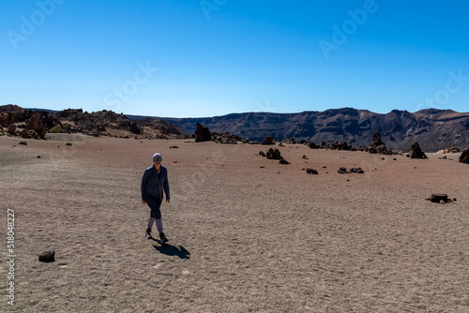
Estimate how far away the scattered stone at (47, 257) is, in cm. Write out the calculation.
Opposite edges: (38, 256), (54, 256)
Actual span: about 33.8 cm
Apparent span = 54 - 38 = 16 px
Focal length: about 330 px
Depth = focal length * actual span / apparent span = 330 * 33.8 / 16 = 697.1 cm
